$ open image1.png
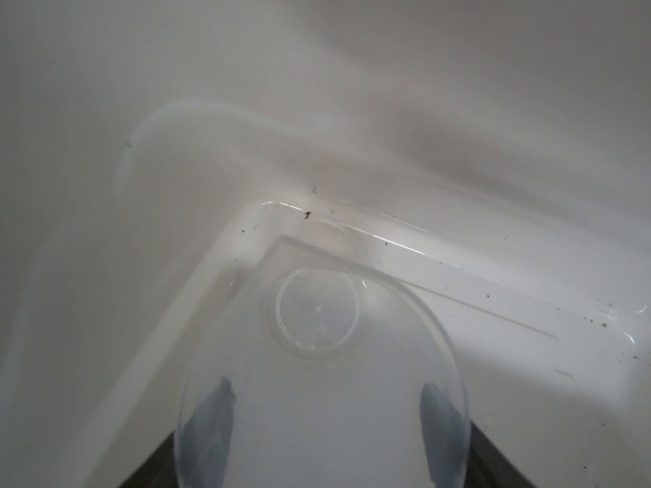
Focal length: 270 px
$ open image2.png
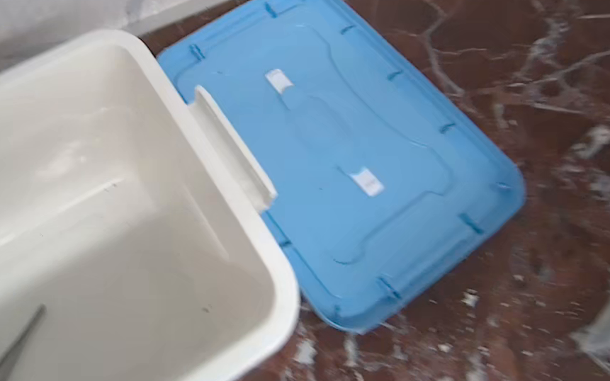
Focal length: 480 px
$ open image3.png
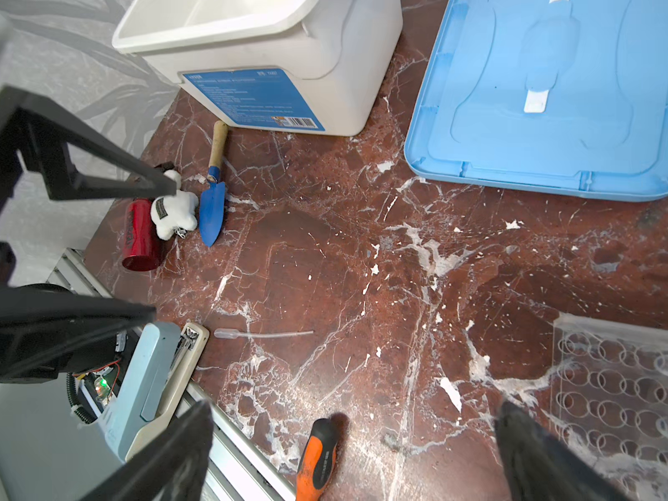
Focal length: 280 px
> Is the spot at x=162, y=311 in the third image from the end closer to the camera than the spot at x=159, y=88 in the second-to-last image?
Yes
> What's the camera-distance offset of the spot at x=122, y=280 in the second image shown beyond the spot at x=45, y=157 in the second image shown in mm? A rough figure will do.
57
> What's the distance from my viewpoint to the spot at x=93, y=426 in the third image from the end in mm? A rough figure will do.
183
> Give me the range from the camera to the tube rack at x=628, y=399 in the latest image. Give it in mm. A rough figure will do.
193
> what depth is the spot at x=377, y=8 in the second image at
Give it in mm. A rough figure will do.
617
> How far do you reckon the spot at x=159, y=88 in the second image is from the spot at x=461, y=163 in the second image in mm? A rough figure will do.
340
